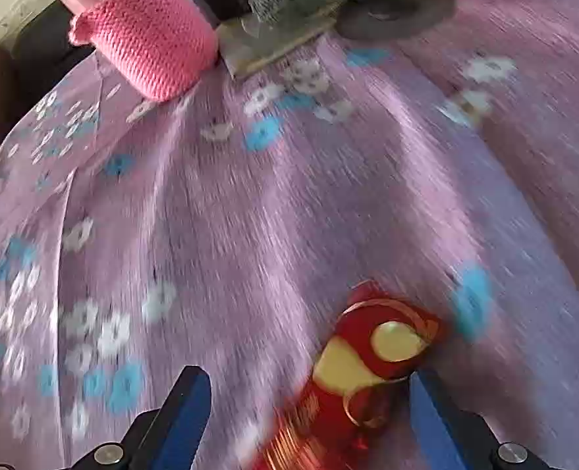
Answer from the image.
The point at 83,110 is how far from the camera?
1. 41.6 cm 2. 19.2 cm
1.
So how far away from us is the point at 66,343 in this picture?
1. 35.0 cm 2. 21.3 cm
2.
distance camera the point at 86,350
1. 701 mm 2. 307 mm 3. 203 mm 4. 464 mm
3.
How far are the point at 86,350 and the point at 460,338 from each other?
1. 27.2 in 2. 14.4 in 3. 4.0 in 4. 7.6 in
4.
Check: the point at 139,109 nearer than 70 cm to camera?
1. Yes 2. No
1.
